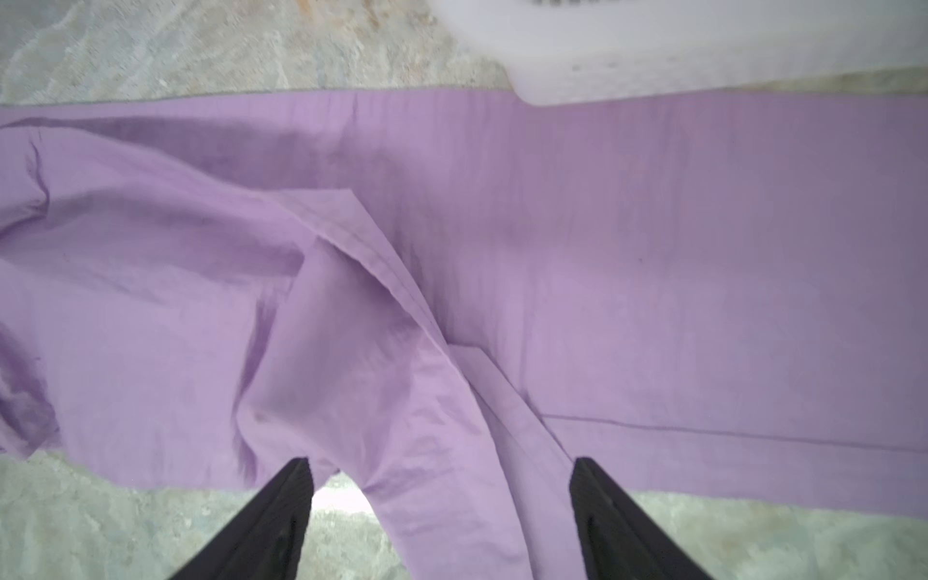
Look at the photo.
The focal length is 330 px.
Prompt: If you were moving the fabric at <275, 267> instead, would you move it right or left, as the camera sees it, to put it dead centre?
Response: Right

Prompt: Which half of the photo, right or left, would you crop off to keep the part of the fabric at <275, 267>?
Response: Right

